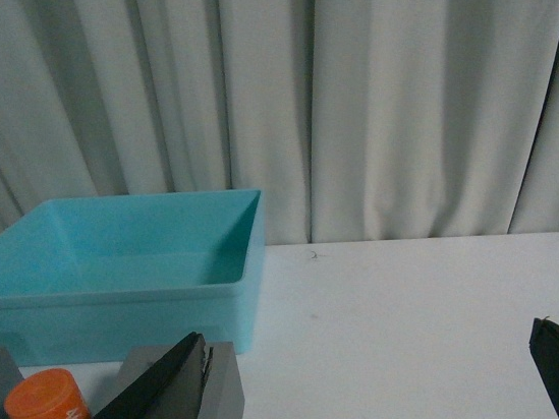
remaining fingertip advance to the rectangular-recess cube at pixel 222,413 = 122 millimeters
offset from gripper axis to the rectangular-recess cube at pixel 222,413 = Left by 81 millimeters and down by 191 millimeters
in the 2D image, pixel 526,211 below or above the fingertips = Above
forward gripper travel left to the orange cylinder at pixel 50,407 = 125 millimeters
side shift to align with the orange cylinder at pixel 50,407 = Left by 212 millimeters
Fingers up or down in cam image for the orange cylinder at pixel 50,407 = Down
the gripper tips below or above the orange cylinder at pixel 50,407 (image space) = Above
